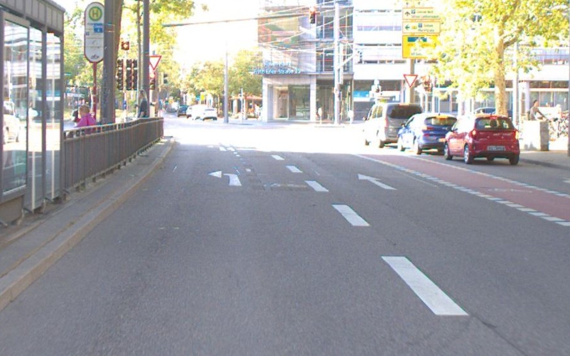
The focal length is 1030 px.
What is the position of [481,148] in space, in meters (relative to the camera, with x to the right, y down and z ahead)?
(5.95, -0.86, 31.46)

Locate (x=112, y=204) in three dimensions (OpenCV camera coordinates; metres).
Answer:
(-2.48, 0.36, 14.82)

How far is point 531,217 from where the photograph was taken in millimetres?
15913

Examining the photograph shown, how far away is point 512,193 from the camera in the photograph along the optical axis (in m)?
20.6

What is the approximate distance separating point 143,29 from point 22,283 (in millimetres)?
33512

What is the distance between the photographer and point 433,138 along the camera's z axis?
123ft

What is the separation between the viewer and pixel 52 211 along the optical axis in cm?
1352

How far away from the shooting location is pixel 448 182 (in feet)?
77.5

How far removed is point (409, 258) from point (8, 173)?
13.9 ft

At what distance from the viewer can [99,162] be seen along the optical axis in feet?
60.9

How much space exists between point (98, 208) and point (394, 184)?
9.58 metres

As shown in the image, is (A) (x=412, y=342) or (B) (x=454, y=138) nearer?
(A) (x=412, y=342)

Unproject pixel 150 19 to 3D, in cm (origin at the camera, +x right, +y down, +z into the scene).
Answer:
(-474, -530, 3594)

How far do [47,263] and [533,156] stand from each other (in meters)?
26.6

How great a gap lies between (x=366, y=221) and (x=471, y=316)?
262 inches

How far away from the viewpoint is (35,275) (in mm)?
8874

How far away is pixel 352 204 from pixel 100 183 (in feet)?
14.7

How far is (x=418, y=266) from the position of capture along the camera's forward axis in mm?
10398

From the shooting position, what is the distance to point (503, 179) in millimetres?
24741
